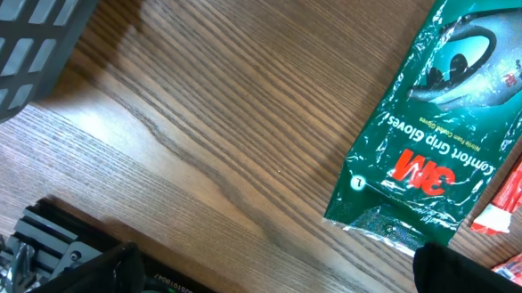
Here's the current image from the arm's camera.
Tell me the horizontal and vertical moves to align the end effector with the green pack at pixel (483, 66). Use a full sentence. The planar move that aligns the end effector with the green pack at pixel (483, 66) is 16.6 cm to the right and 3.4 cm up.
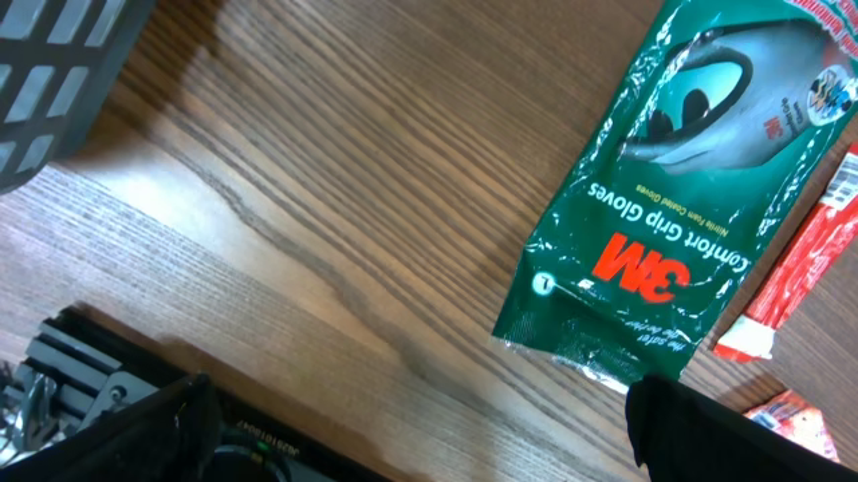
Tell me the horizontal and vertical moves to align the end effector with the green pack at pixel (731, 109). Use a full sentence. The planar move that aligns the end effector with the green pack at pixel (731, 109) is 16.5 cm to the right and 3.4 cm up.
